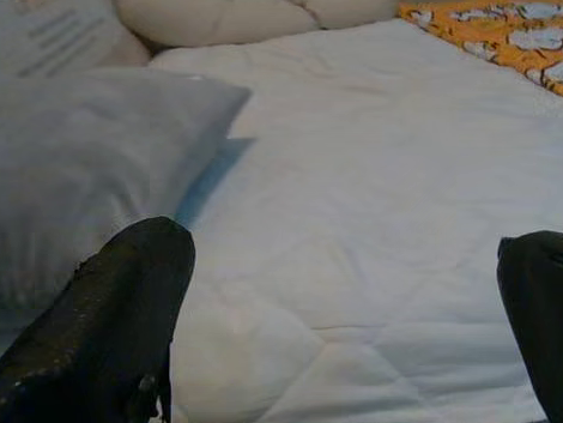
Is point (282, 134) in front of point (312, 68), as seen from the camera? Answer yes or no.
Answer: yes
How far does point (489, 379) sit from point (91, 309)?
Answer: About 39.3 cm.
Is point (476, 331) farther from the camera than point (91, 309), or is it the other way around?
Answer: The more distant is point (476, 331).
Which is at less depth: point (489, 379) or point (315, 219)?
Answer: Point (489, 379) is nearer.
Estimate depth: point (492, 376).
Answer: I'd estimate 38.7 cm.
